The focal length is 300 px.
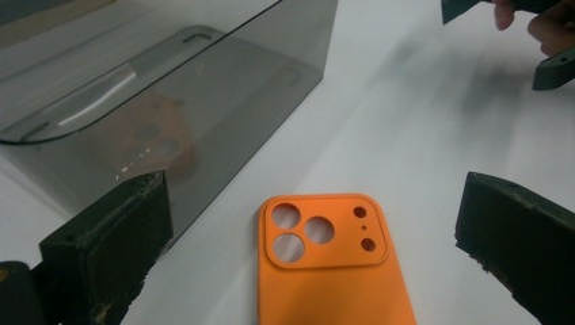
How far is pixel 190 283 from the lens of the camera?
15.7cm

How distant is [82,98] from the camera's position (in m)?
0.239

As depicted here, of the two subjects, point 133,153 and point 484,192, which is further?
point 133,153

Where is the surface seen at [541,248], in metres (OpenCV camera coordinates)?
(0.056, 0.019, 0.064)

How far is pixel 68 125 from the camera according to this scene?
0.220m

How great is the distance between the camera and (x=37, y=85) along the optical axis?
0.246m

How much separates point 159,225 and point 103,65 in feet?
0.840

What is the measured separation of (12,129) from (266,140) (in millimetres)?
186

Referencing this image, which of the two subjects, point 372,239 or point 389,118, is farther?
point 389,118

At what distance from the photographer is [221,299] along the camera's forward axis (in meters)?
0.153

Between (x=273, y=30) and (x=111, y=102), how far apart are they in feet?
0.522

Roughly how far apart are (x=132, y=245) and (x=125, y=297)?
0.44 inches

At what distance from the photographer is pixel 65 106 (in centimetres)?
23.2

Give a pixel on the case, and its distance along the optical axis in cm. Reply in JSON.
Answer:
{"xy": [330, 270], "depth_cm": 15.2}

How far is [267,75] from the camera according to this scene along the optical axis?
177mm

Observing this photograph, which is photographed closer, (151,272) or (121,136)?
(121,136)

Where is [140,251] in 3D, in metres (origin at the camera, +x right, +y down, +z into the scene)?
(-0.035, 0.021, 0.070)

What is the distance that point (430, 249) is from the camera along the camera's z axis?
0.579 feet
